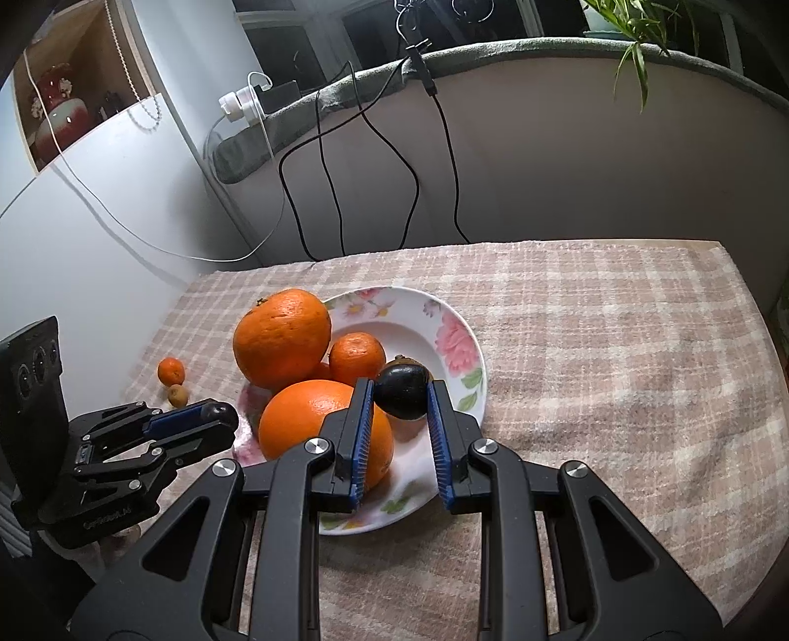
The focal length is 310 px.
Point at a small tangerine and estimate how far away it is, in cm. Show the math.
Pixel: (357, 358)
Edges: (329, 368), (382, 347)
Size in pixels = √((382 − 329)² + (368 − 347)²) = 57 px
True size ≈ 3.9 cm
Depth = focal length × true size ÷ size in pixels = 310 × 3.9 ÷ 57 = 21.2 cm
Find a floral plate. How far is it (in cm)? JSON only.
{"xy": [444, 316], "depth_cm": 19.9}
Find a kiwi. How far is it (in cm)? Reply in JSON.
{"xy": [177, 393], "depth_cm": 26.5}
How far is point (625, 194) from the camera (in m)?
0.30
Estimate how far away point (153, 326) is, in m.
0.43
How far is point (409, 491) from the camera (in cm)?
13.1
